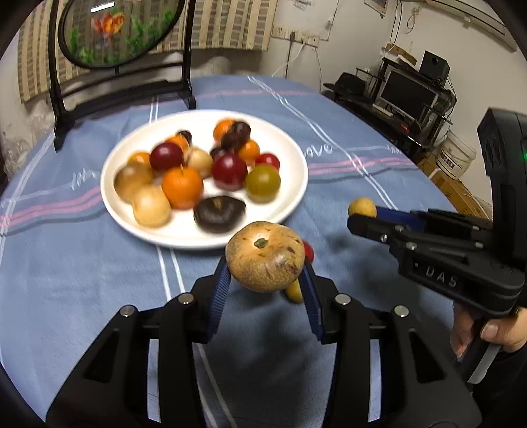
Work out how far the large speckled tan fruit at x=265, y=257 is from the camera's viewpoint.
9.7 centimeters
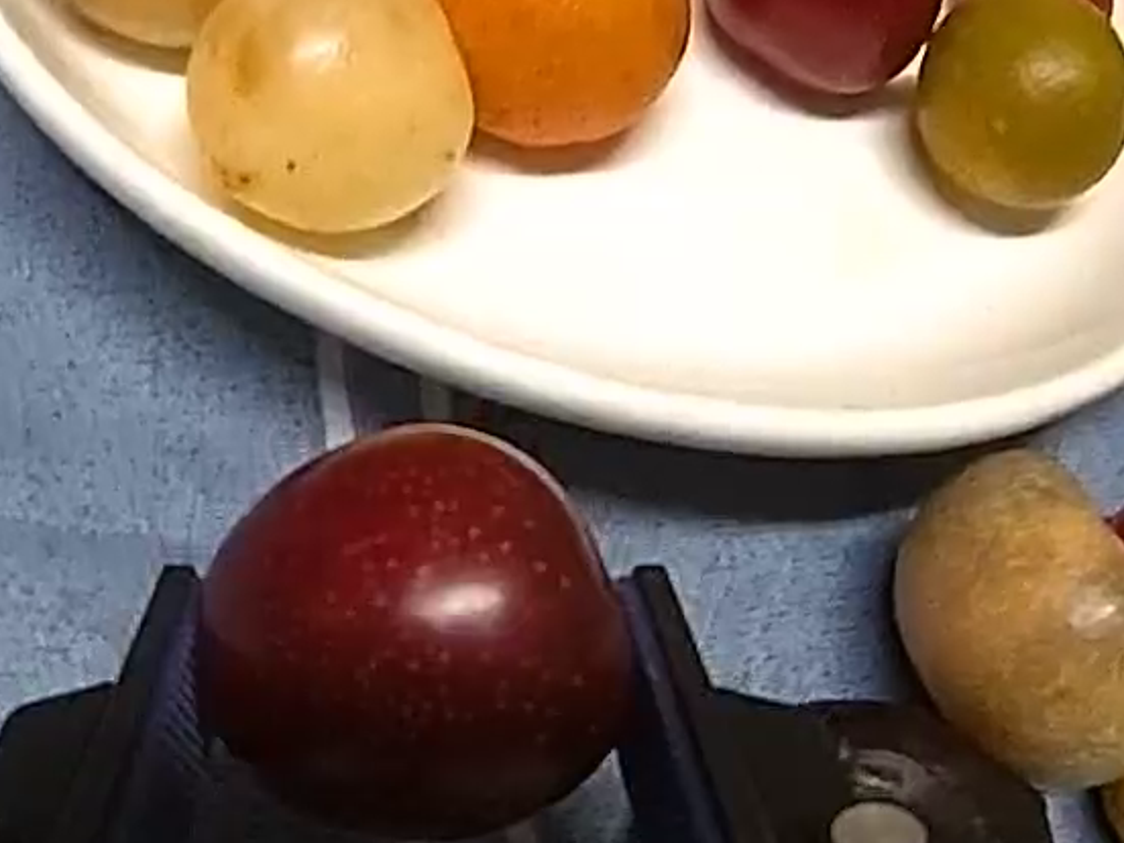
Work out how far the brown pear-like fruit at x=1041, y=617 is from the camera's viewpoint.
12.6 centimeters
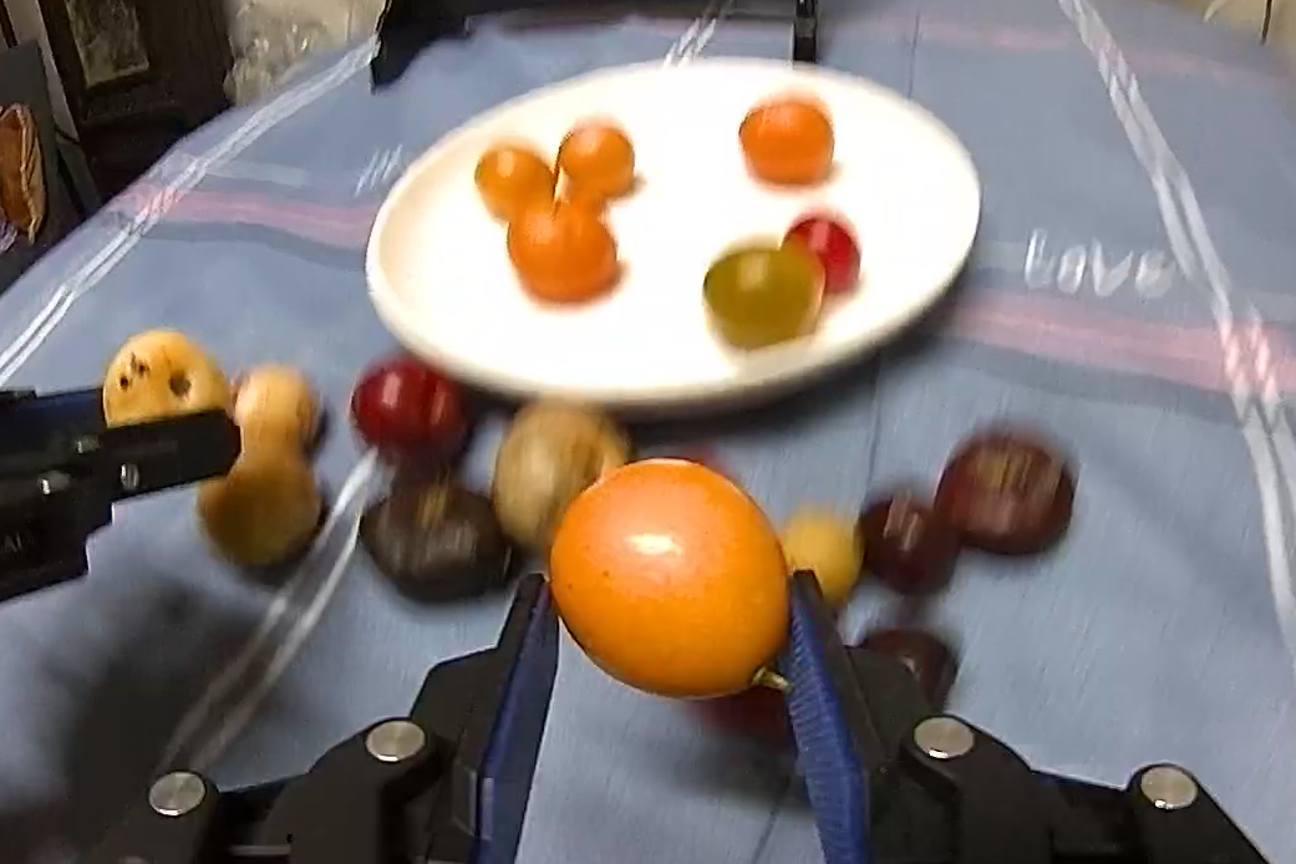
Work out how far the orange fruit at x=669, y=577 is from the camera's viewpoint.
10.4 centimeters
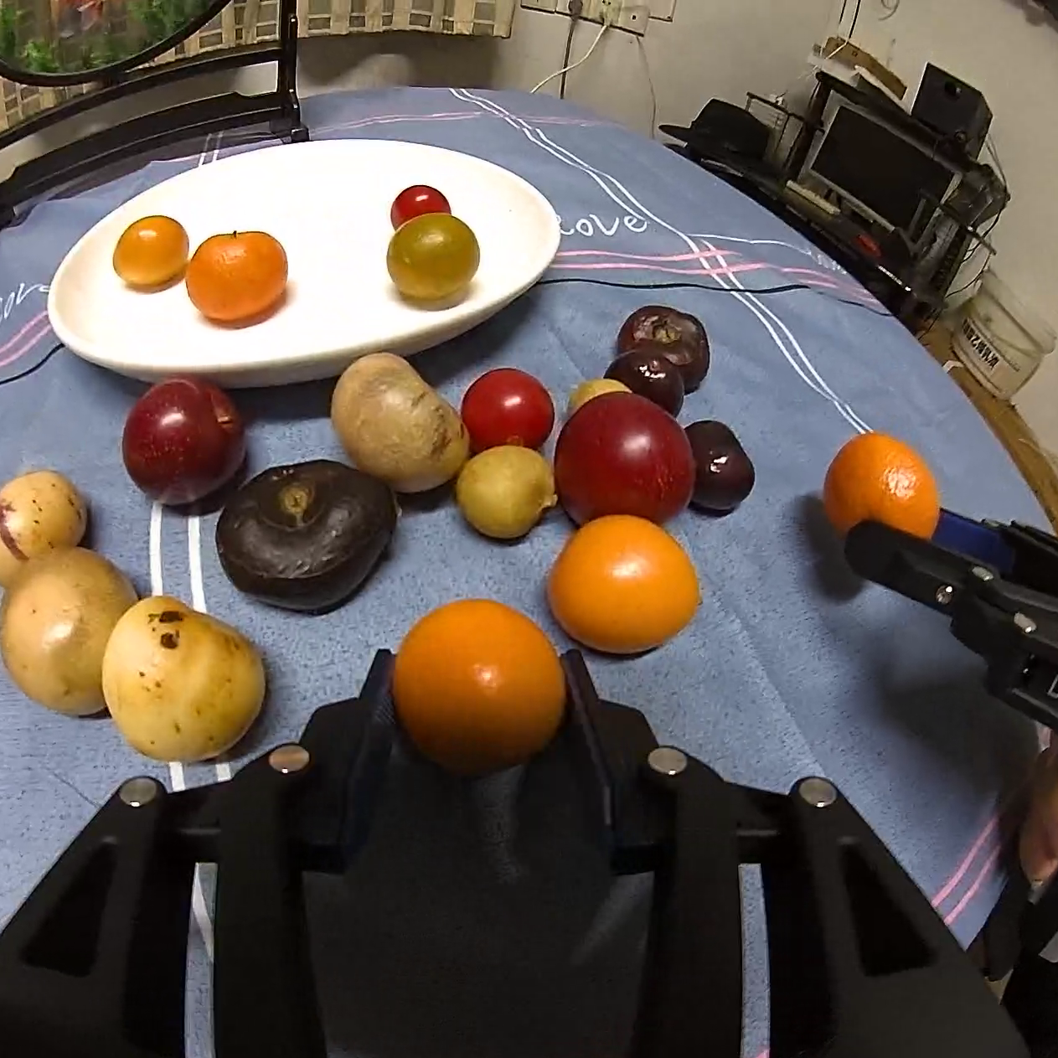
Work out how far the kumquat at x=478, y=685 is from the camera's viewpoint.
9.3 centimeters
